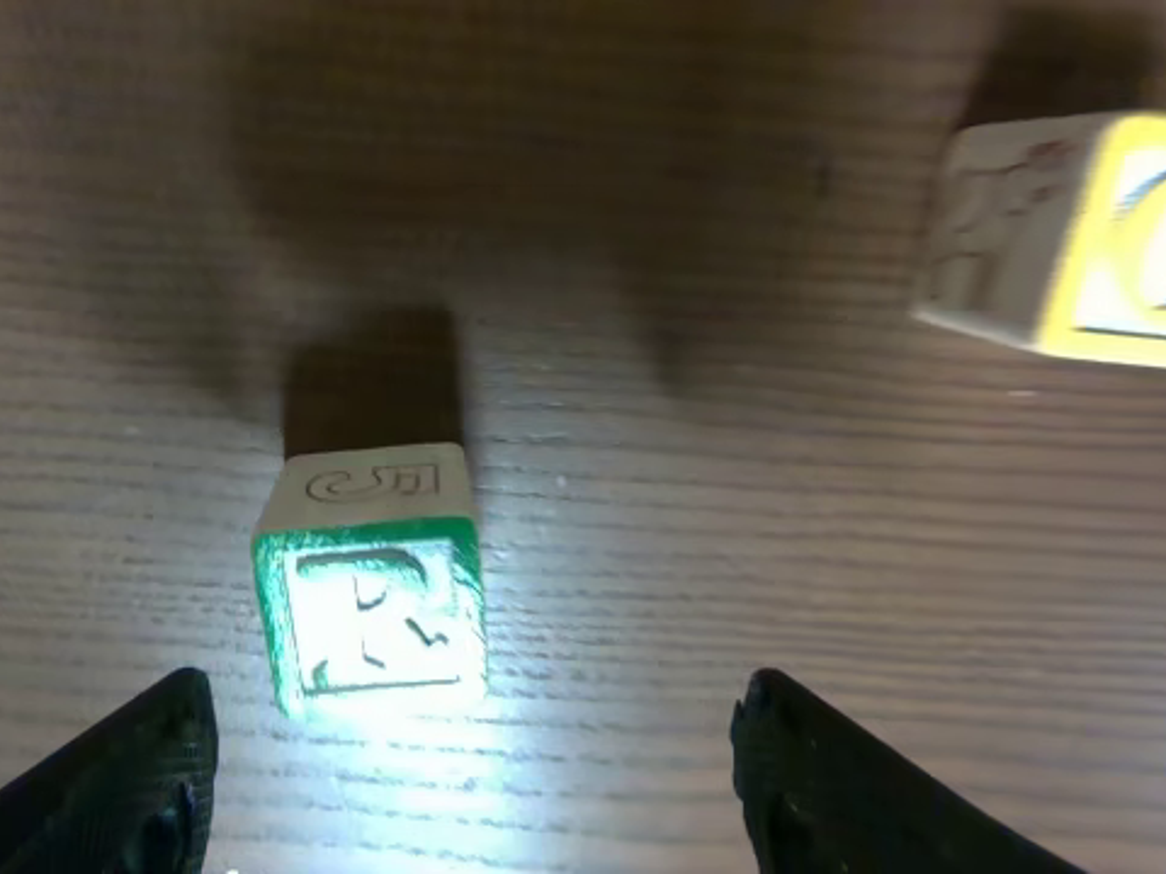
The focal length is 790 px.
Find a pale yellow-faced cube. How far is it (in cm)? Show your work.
Position in the image: (1082, 253)
Endpoints: (1075, 357), (1097, 115)
Span in the image = sqrt((1097 - 1075)^2 + (357 - 115)^2) = 243 px
Real span ≈ 3.0 cm
Depth = focal length * real span / span in the image = 790 * 3.0 / 243 = 9.8 cm
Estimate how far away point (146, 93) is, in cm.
11.3
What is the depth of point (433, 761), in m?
0.152
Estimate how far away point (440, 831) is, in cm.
15.7
